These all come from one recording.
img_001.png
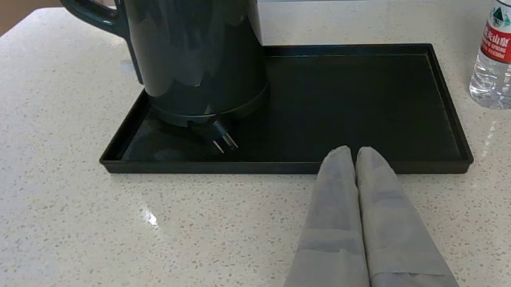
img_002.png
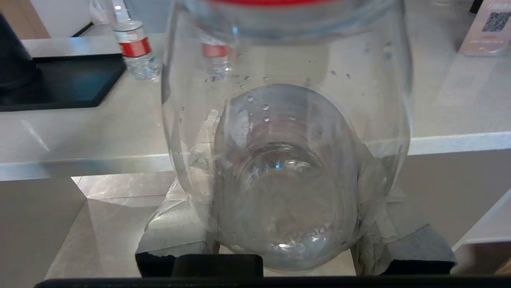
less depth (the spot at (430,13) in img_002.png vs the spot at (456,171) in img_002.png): the spot at (456,171) in img_002.png
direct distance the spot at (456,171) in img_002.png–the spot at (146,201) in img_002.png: 52.5 in
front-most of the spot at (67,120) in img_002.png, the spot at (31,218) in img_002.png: the spot at (67,120) in img_002.png
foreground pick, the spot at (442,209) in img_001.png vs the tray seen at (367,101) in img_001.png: the spot at (442,209) in img_001.png
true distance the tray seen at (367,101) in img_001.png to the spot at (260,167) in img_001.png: 6.4 in
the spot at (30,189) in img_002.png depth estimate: 41.7 in
